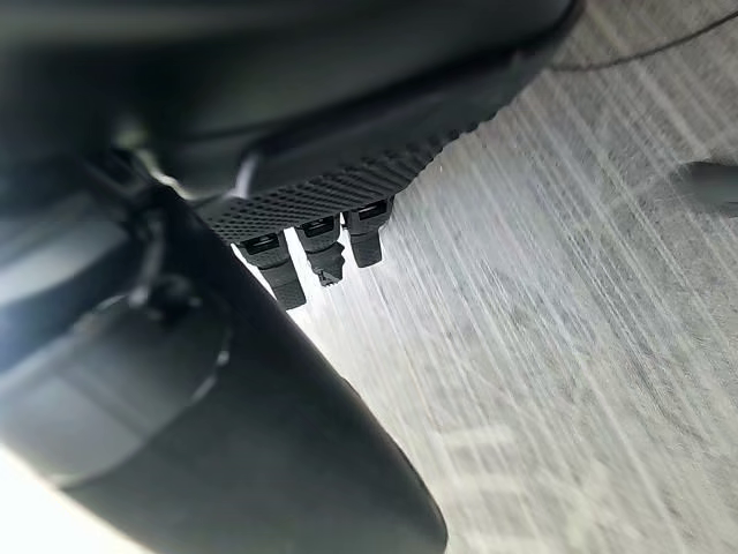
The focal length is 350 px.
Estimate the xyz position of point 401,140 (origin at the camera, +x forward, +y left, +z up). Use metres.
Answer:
(0.066, -0.006, 0.028)

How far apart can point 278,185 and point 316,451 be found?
54mm

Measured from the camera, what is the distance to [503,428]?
0.727m

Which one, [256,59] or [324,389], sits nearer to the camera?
[256,59]

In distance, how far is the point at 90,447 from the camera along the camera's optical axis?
0.051m

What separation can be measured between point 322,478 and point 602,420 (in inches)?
27.75

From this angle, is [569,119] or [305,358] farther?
[569,119]

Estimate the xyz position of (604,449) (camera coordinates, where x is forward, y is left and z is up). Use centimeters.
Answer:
(61.5, -41.8, -28.6)

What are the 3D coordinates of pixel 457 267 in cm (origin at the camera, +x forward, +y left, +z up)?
(70.0, -17.8, 4.3)

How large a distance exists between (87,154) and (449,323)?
0.729 metres

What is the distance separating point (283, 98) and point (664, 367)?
69.2 cm

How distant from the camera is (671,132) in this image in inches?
18.80

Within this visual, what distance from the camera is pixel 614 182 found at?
1.718 ft

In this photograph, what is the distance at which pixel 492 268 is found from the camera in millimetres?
656

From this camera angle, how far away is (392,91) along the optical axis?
0.180 ft

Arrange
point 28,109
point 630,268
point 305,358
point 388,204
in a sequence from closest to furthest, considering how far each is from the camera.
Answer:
1. point 28,109
2. point 305,358
3. point 388,204
4. point 630,268

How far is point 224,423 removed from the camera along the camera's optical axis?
6.0 cm

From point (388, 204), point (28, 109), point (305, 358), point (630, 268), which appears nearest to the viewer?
point (28, 109)

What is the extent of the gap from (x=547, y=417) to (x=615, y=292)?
0.270m

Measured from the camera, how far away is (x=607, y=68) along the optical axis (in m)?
0.506

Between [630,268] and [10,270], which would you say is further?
[630,268]

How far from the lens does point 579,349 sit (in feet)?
1.970
